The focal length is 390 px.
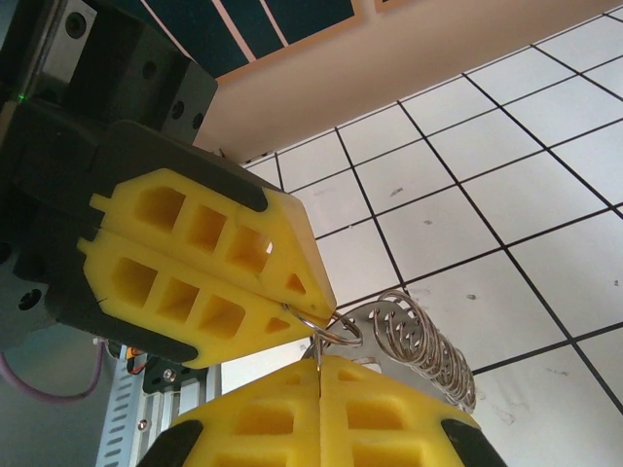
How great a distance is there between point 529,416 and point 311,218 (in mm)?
298

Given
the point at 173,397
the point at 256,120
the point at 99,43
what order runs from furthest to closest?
the point at 256,120
the point at 173,397
the point at 99,43

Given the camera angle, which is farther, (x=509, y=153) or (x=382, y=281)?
(x=509, y=153)

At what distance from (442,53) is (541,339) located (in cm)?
47.6

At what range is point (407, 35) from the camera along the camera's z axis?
576mm

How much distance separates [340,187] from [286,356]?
0.747 ft

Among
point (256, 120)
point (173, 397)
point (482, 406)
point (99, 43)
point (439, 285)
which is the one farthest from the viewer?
point (256, 120)

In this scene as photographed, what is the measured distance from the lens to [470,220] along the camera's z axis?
0.39 metres

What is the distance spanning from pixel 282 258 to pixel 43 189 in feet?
0.19

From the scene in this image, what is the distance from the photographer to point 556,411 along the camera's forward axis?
0.870 ft

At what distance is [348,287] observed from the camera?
1.290 ft

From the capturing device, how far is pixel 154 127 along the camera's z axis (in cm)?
12.6

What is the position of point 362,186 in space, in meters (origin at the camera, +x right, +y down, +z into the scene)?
(0.064, -0.064, 0.483)

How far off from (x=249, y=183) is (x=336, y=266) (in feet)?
1.08

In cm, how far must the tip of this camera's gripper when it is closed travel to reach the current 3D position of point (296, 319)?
1.6

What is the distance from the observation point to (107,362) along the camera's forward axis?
0.44 metres

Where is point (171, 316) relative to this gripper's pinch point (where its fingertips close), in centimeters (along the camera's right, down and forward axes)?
(-3.8, -1.4, 0.4)

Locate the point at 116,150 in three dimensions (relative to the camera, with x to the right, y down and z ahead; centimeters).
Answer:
(-4.4, -2.0, 8.7)

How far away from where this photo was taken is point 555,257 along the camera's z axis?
33.5 cm

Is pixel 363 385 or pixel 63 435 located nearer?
pixel 363 385

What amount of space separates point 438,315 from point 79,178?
313mm

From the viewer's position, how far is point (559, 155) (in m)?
0.40

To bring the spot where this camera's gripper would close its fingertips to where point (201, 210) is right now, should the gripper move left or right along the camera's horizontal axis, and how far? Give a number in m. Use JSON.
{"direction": "left", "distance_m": 0.029}

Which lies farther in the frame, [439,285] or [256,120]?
[256,120]

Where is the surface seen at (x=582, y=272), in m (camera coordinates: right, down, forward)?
(0.227, 0.030, 0.319)

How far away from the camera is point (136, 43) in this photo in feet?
0.35

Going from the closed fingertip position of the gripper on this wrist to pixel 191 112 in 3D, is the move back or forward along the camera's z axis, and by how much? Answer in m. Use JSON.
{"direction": "forward", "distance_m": 0.044}
